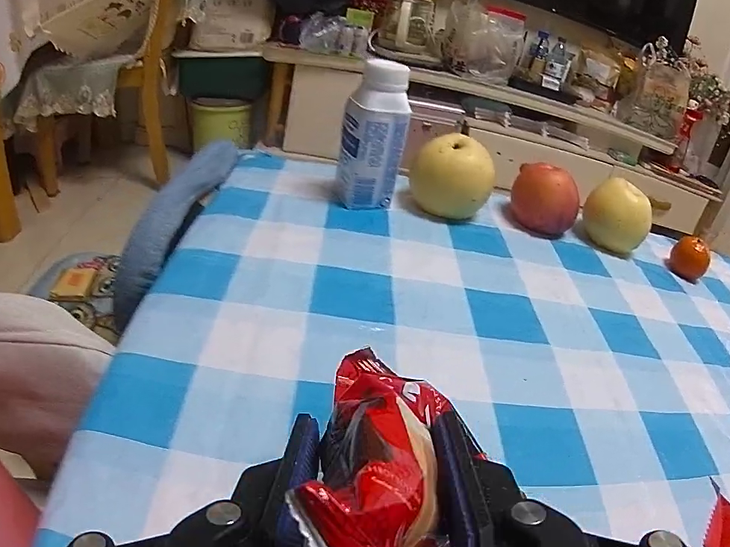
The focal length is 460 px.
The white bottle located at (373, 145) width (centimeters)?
about 5.9 cm

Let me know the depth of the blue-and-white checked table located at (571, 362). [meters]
about 0.296 m

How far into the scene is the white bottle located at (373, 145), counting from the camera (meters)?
about 0.375 m

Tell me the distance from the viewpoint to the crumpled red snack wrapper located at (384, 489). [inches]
about 3.2 in

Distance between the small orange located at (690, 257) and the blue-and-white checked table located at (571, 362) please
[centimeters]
about 28.1 cm

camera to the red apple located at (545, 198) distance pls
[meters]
about 0.418 m

